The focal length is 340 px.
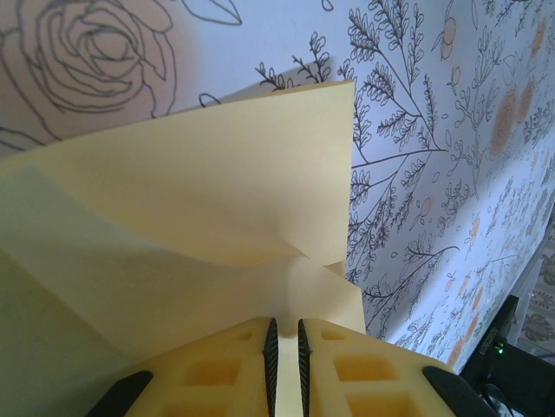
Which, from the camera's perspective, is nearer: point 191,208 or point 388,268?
point 191,208

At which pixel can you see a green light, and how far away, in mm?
(500, 351), 366 mm

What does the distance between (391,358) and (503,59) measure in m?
0.170

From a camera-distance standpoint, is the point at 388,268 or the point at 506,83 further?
the point at 506,83

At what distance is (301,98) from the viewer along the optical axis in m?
0.074

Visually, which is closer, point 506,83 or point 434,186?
point 434,186

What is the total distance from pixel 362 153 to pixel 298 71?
0.036 metres

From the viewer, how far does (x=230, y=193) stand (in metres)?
0.070

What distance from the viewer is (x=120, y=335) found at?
63 millimetres

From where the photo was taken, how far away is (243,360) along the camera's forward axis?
67 mm

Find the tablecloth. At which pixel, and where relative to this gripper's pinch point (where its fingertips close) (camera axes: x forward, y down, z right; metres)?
(434, 130), offset (0.040, -0.065, 0.059)

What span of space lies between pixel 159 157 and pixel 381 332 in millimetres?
135

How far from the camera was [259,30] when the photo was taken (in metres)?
0.066

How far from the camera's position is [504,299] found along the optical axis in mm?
409

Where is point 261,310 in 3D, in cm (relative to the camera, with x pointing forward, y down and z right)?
(8.8, 2.6, -0.5)

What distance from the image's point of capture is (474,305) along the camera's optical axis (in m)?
0.290

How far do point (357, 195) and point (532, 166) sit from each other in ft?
0.921

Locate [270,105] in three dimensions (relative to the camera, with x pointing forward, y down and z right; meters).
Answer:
(0.069, -0.021, -0.002)

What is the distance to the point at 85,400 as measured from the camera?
61 millimetres
